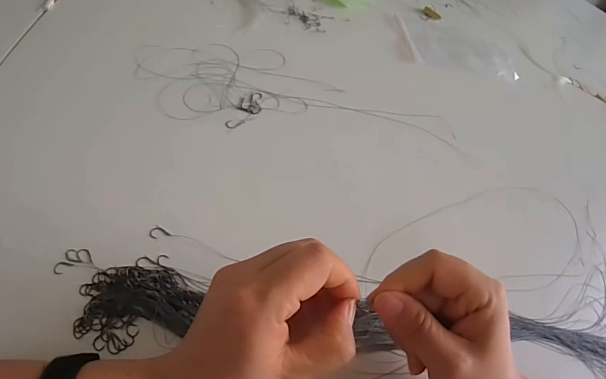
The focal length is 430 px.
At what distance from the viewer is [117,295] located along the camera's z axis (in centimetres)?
25.2

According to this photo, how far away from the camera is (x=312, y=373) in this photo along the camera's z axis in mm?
186

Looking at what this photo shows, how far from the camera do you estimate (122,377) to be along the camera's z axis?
178 mm

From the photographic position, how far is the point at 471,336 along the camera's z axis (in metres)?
0.203

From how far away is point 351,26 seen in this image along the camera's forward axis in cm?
47.8

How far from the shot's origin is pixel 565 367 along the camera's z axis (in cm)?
28.4

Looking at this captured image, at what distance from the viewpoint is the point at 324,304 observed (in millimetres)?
219

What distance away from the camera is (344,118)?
37.8 centimetres
